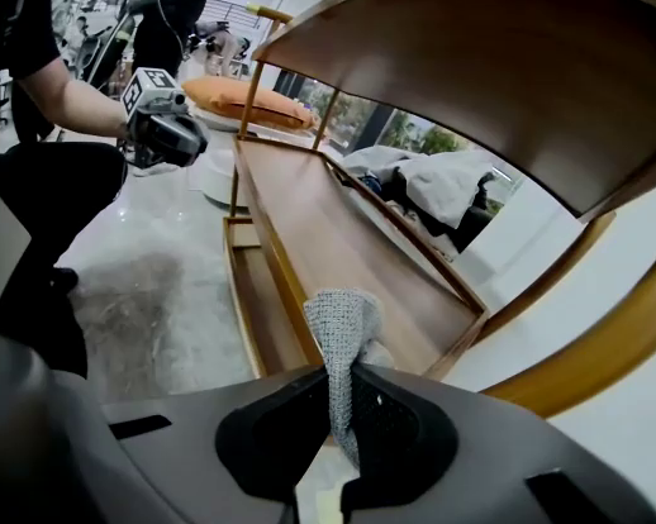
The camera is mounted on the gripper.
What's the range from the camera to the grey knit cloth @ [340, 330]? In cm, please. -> 10.1 cm
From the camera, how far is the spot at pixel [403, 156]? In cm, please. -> 62.4 cm
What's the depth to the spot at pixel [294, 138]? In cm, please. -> 73.9 cm
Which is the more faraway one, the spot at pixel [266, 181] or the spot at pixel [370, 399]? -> the spot at pixel [266, 181]
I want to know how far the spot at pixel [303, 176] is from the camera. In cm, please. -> 41.6 cm
